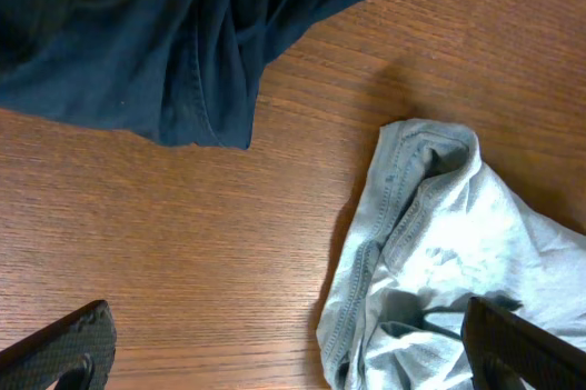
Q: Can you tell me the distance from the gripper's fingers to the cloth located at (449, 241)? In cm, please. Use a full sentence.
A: The separation between the fingertips and the cloth located at (449, 241) measures 12cm.
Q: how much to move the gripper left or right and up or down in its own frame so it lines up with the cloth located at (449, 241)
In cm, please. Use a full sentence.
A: The sideways and vertical offset from the gripper's axis to the cloth located at (449, 241) is 8cm to the right and 3cm down.
